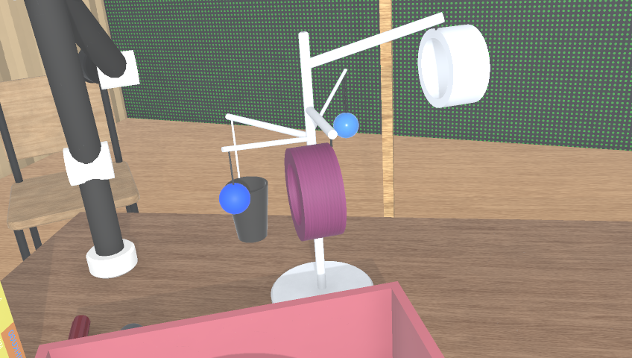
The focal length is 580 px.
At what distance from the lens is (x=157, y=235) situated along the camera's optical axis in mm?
1083

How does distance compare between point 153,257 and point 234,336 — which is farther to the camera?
point 153,257

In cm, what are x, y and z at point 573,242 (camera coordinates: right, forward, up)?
(42.7, 96.5, -10.5)

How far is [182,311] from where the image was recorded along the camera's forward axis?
860 millimetres

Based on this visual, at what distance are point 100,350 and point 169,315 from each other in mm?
231

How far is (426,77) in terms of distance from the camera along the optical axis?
768mm

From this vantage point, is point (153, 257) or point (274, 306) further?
point (153, 257)

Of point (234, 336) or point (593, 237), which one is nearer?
point (234, 336)

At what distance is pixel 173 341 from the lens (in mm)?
639

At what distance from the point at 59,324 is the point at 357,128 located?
0.528 m

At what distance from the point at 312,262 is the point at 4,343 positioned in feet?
1.453

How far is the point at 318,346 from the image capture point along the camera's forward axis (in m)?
0.682

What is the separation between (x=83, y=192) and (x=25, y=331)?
218 mm

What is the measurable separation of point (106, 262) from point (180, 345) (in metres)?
0.358

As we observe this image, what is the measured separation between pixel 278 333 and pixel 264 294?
0.742 feet

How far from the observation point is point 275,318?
654mm

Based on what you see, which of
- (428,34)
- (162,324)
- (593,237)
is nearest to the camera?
(162,324)

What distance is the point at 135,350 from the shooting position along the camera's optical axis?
0.633 m

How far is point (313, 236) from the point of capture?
66.8 cm

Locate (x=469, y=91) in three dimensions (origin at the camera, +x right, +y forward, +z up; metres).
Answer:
(0.187, 0.705, 0.106)

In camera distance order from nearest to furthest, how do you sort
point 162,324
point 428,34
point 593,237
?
1. point 162,324
2. point 428,34
3. point 593,237

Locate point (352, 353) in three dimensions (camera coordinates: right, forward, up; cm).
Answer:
(4.3, 69.7, -20.9)

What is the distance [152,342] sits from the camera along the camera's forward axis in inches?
24.95
